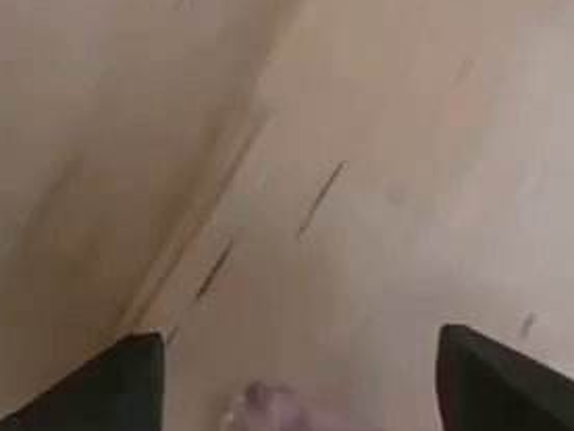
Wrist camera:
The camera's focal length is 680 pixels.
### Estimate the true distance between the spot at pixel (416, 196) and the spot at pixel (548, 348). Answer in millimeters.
53 millimeters

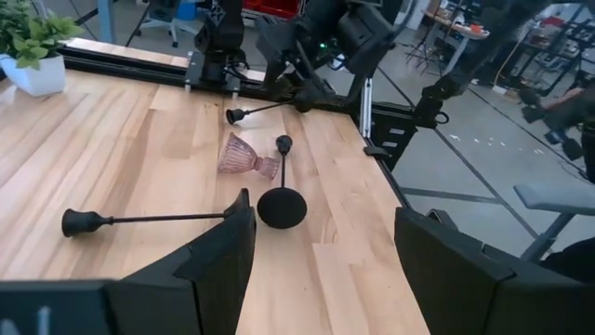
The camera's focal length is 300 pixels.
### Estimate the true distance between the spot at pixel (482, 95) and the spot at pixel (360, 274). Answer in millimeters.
5430 millimeters

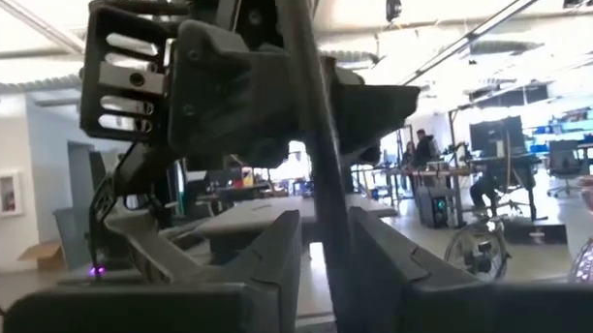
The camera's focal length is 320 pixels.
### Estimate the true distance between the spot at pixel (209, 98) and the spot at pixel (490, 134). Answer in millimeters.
4744 millimeters

